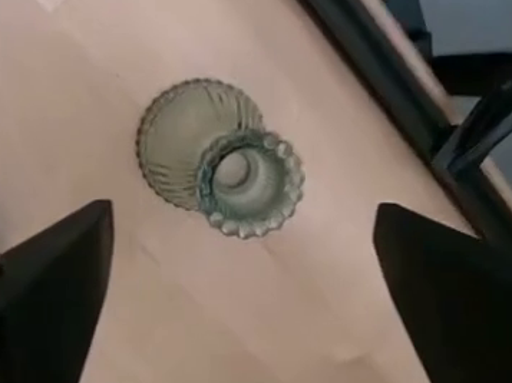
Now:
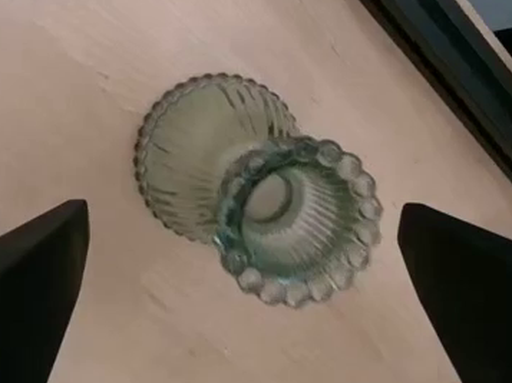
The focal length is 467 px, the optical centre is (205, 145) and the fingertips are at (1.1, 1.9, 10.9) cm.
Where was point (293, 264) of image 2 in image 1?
[245, 213]
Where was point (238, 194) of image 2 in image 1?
[210, 163]
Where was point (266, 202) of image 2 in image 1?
[230, 171]
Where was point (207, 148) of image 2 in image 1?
[192, 134]
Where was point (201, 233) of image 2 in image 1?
[186, 196]
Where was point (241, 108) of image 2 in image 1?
[219, 106]
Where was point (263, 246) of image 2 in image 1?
[227, 201]
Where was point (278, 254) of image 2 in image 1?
[237, 207]
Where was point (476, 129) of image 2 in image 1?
[403, 134]
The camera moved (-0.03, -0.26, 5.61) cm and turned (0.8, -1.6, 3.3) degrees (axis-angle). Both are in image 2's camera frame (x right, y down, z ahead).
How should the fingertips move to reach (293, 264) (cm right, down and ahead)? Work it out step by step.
Match in image 1: (245, 213)
Lens distortion: small
With the camera's turn undone = (245, 213) rotated by (-0.8, 1.6, -3.3) degrees = (262, 217)
Shift in y = 217 - 264 = -47 px
Pixels from centre = 217 - 145 = 72 px
Depth = (focal length * move down - pixels from centre * move ahead) / shift = (467 * (-0.26) - 72 * 5.61) / (-47) = (-121.42 - 403.92) / (-47) = -525.34 / (-47) = 11.2 cm
Right of the camera = (x - centre x) * depth / focal length = (293 - 205) * 11.2 / 467 = 2.1 cm
Down from the camera = (y - centre y) * depth / focal length = (264 - 145) * 11.2 / 467 = 2.9 cm
From the fingertips = (right, down, depth) - fingertips = (2.1, 2.9, 11.2) - (1.1, 1.9, 10.9) = (1.0, 1.0, 0.3) cm
Would closing now pinch that exact spot? maybe
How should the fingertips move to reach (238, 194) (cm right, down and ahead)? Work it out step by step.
Match in image 1: (210, 163)
Lens distortion: small
With the camera's turn undone = (210, 163) rotated by (-0.8, 1.6, -3.3) degrees = (224, 169)
Shift in y = 169 - 194 = -25 px
Pixels from centre = 169 - 145 = 24 px
Depth = (focal length * move down - pixels from centre * move ahead) / shift = (467 * (-0.26) - 24 * 5.61) / (-25) = (-121.42 - 134.64) / (-25) = -256.06 / (-25) = 10.2 cm
Right of the camera = (x - centre x) * depth / focal length = (238 - 205) * 10.2 / 467 = 0.7 cm
Down from the camera = (y - centre y) * depth / focal length = (194 - 145) * 10.2 / 467 = 1.1 cm
From the fingertips = (right, down, depth) - fingertips = (0.7, 1.1, 10.2) - (1.1, 1.9, 10.9) = (-0.4, -0.8, -0.7) cm
Would closing now pinch that exact spot? yes
